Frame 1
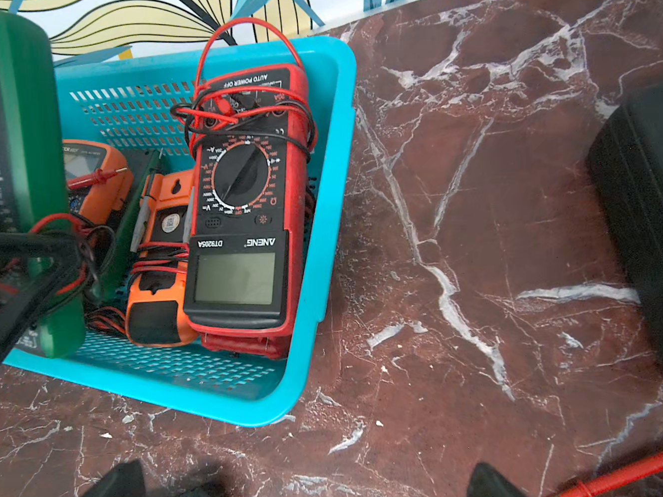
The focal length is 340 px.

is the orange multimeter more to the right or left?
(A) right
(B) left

(B) left

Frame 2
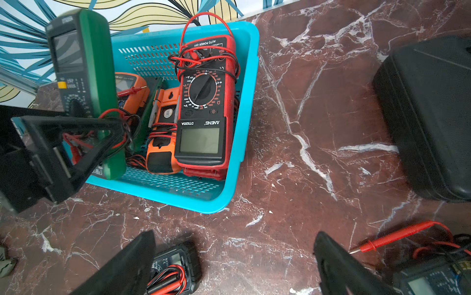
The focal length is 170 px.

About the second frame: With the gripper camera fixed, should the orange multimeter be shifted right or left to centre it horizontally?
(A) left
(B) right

(B) right

